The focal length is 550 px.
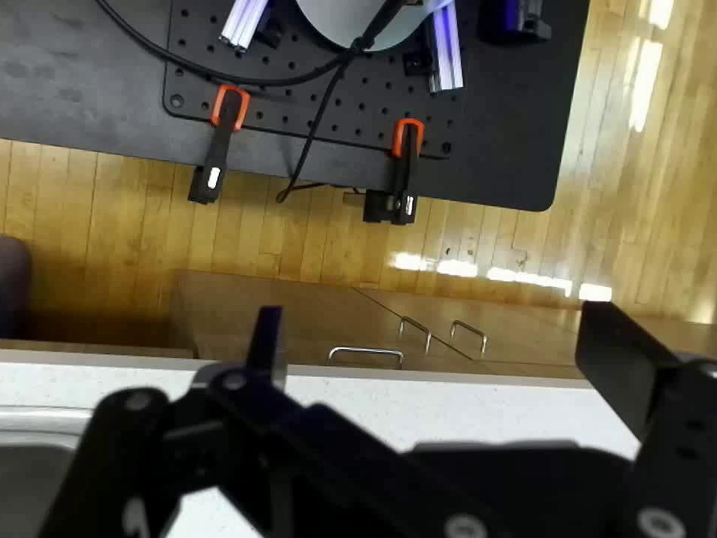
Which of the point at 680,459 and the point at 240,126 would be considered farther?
the point at 240,126

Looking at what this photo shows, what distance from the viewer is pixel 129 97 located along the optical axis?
501 mm

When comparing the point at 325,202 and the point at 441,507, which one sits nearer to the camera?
the point at 441,507

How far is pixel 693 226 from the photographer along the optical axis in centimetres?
205.8

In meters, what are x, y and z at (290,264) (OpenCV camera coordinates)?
(-0.187, -0.011, 1.485)

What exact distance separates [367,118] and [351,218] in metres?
0.947

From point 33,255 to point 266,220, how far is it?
561 mm

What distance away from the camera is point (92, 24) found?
18.95 inches

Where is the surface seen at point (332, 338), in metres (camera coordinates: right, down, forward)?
(-0.044, 0.117, 0.925)

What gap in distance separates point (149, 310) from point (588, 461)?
139.1 cm

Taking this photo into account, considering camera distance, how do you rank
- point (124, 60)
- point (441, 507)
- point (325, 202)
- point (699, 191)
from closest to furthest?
point (441, 507), point (124, 60), point (325, 202), point (699, 191)

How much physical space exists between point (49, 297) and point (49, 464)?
2.587ft

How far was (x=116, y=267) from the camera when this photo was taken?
132.0 cm

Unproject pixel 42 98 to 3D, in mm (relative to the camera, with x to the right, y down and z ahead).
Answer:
(-282, -153, 476)

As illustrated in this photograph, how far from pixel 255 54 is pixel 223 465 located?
49.1cm

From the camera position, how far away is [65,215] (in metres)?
1.261

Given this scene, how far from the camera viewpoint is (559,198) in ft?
5.960

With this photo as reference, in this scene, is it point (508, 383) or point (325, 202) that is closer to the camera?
point (508, 383)

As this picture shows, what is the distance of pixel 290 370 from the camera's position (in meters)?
0.578

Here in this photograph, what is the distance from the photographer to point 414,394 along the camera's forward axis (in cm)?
62.9

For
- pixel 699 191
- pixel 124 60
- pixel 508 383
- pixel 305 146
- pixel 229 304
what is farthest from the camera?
pixel 699 191

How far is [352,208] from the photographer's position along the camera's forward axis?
1536 millimetres

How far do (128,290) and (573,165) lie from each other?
1411mm
